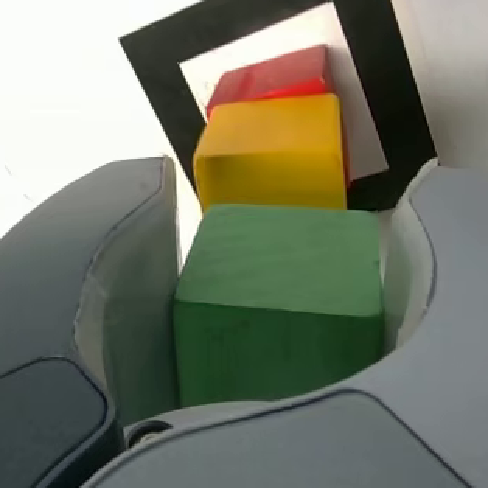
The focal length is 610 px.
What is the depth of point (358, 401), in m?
0.061
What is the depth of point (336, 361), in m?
0.112
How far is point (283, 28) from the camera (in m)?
0.221
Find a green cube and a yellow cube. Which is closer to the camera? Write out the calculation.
Green cube: pixel (277, 311), depth ≈ 11.1 cm
Yellow cube: pixel (274, 153), depth ≈ 16.4 cm
Compare the depths: 11.1 < 16.4
Answer: green cube
